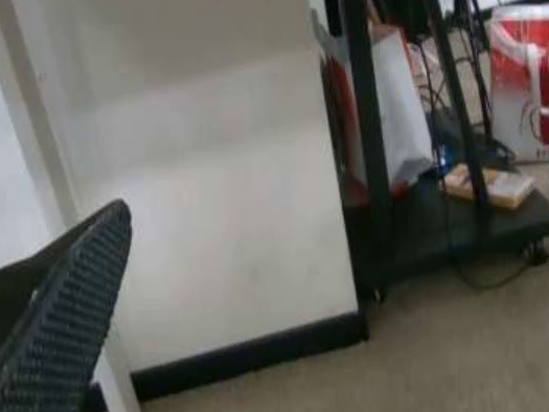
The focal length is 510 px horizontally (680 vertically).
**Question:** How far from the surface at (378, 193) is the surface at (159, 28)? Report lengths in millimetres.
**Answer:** 483

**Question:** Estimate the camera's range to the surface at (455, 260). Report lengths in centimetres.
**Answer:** 97.9

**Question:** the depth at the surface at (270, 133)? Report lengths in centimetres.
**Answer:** 85.2

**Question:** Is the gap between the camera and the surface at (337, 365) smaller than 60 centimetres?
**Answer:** nope

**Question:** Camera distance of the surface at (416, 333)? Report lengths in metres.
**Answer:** 0.936

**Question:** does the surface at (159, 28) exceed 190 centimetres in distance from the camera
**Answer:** nope

